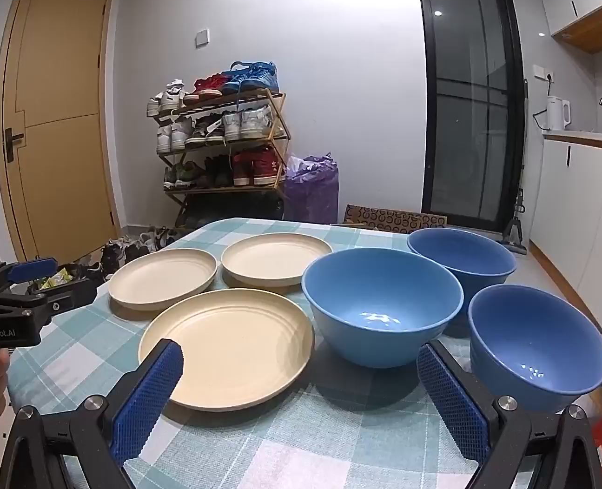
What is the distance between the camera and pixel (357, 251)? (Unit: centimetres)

35 cm from the camera.

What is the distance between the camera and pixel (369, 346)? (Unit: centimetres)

22 cm from the camera.

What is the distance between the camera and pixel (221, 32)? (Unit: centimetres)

126 cm from the camera.

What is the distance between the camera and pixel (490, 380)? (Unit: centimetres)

18 cm from the camera.

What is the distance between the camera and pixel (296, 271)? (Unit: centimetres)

49 cm from the camera.

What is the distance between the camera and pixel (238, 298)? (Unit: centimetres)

37 cm from the camera.

